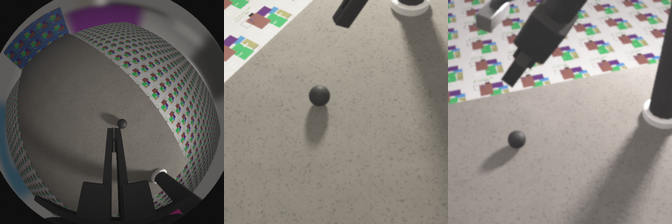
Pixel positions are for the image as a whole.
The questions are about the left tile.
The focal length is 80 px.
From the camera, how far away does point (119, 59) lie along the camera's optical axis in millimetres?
1554

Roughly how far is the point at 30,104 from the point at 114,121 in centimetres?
60.7

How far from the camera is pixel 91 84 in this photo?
14.29 inches

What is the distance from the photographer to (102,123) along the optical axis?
1.059 feet

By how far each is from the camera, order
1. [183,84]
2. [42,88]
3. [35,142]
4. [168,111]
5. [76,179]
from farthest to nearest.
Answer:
[183,84], [168,111], [42,88], [35,142], [76,179]

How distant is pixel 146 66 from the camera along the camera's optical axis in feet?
5.019

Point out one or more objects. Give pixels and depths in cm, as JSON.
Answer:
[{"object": "ball", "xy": [122, 123], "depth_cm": 28.3}]

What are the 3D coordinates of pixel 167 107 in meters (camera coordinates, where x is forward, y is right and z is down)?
(1.308, 1.127, -0.085)

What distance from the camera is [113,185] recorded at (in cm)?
25.6

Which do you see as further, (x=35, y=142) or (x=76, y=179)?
(x=35, y=142)

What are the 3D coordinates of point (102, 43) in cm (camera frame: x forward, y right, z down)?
(173.8, -29.8, -207.1)

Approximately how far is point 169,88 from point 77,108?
1903mm

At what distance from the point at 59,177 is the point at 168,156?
0.599m

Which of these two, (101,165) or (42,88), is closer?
(101,165)

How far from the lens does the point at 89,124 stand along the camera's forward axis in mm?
321

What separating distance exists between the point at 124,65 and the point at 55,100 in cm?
162.6

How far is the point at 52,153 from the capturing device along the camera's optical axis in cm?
28.4

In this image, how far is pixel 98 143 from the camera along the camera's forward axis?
0.304 m
